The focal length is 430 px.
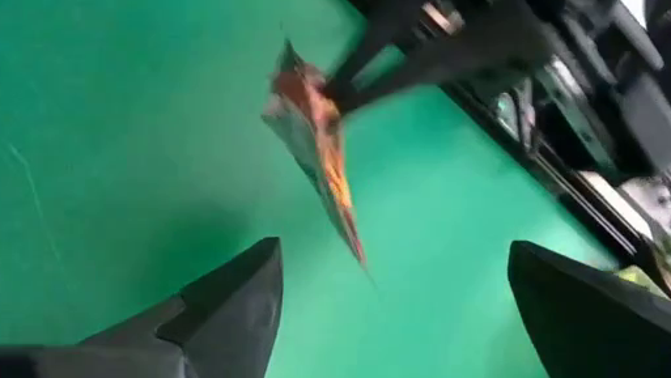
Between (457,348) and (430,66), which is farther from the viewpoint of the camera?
(457,348)

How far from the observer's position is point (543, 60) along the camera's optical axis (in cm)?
12.4

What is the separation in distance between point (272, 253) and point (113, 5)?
23.6 cm

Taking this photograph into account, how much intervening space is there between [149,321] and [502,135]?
1.535ft

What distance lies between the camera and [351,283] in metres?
0.259

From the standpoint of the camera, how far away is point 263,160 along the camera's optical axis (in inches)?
10.52

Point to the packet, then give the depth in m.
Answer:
(319, 148), 0.133 m

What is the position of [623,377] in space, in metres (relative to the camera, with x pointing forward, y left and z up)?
(0.066, -0.047, -0.031)

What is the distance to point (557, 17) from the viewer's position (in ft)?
0.421

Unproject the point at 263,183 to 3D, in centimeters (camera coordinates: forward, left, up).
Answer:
(25.9, 4.3, 0.3)

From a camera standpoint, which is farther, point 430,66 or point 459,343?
point 459,343

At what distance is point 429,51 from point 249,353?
99mm

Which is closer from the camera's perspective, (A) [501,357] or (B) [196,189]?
(B) [196,189]

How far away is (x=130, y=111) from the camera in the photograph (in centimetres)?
23.2

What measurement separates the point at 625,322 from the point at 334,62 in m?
0.332

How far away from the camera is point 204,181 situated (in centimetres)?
23.7

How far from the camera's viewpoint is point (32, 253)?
0.177 metres

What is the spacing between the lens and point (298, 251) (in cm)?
24.9
